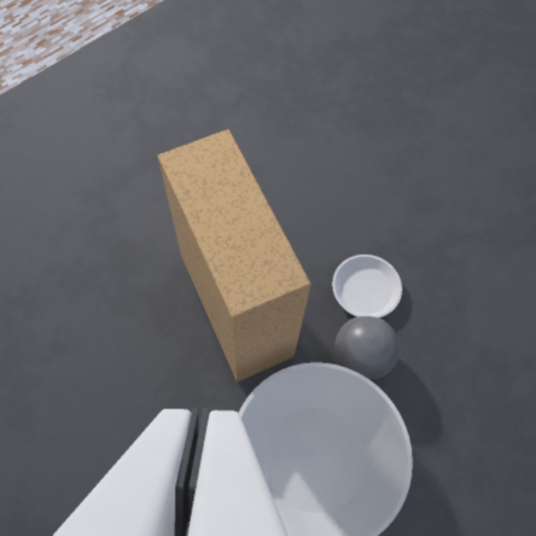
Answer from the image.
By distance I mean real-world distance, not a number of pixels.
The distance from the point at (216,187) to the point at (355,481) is 0.28 m.
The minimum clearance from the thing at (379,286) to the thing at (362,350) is 0.01 m.
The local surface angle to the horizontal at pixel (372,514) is 58 degrees.
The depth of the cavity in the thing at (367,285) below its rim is 0.01 m.
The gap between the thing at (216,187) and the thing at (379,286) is 0.06 m.
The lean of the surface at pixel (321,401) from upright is 47 degrees.
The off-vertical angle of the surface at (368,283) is 90 degrees.
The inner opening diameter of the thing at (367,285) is 0.06 m.
